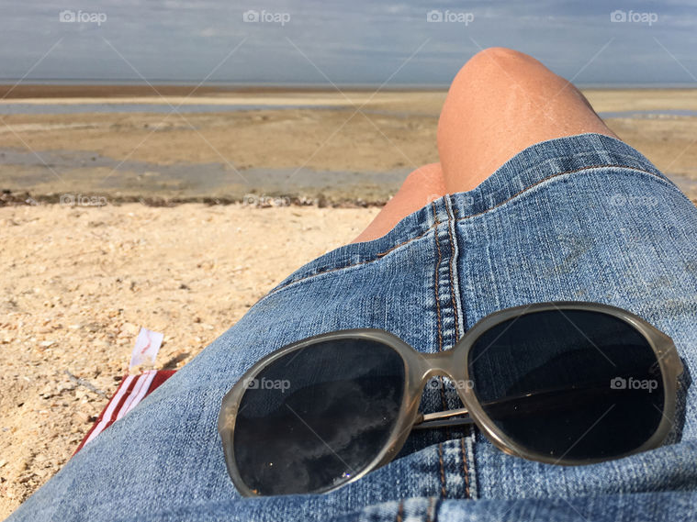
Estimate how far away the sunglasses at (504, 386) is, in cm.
22.8
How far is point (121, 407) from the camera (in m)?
0.467
